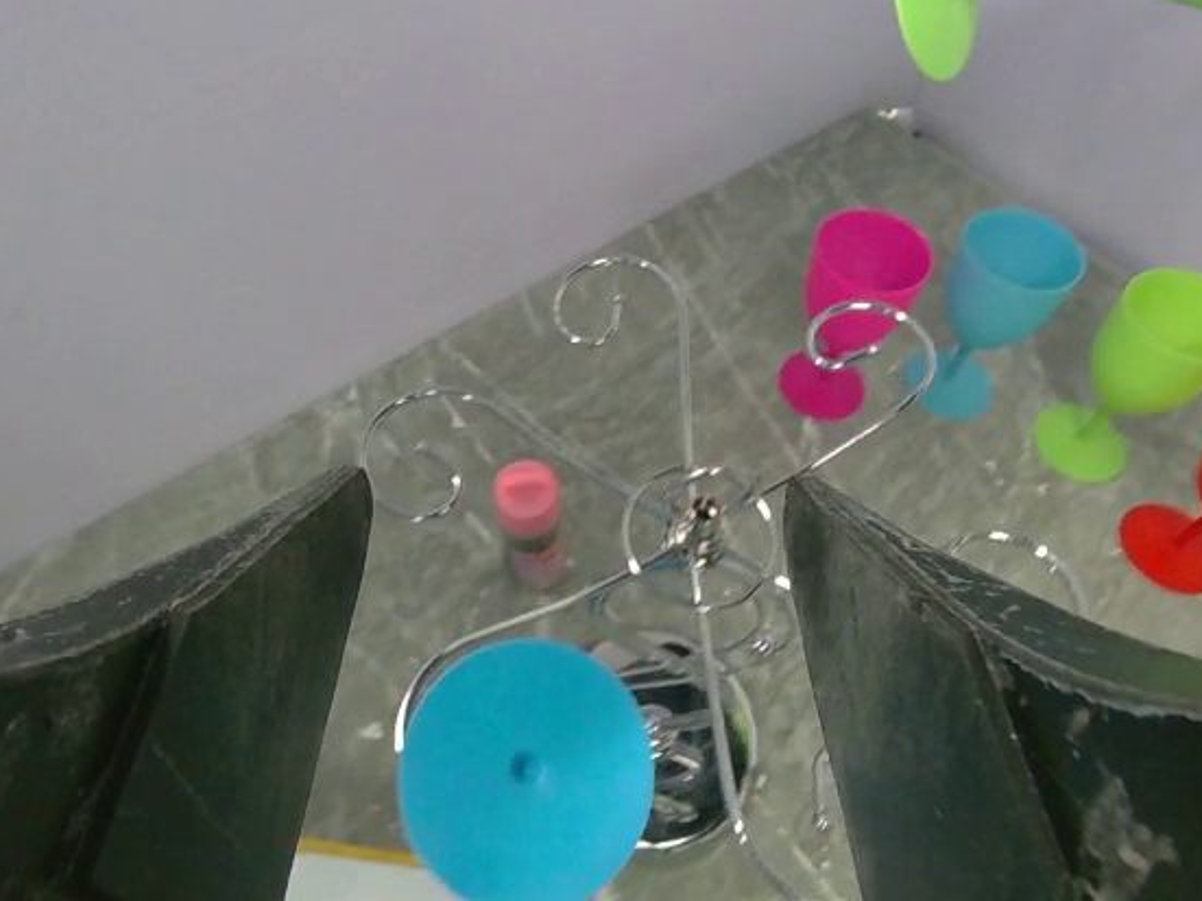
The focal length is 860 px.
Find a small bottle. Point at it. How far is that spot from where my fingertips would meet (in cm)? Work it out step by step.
Where the fingertips would meet: pixel (589, 491), depth ≈ 14.9 cm
Small bottle: pixel (524, 487), depth ≈ 53.5 cm
Ahead = object depth - fingertip depth = 53.5 - 14.9 = 38.6 cm
Right of the fingertips ≈ -3.7 cm
Down from the fingertips ≈ 4.6 cm
Distance = √(ahead² + right² + down²) = √(38.6² + (-3.7)² + 4.6²) = 39.0 cm
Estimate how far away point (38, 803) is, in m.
0.061
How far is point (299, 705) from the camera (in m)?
0.115
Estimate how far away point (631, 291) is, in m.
0.804
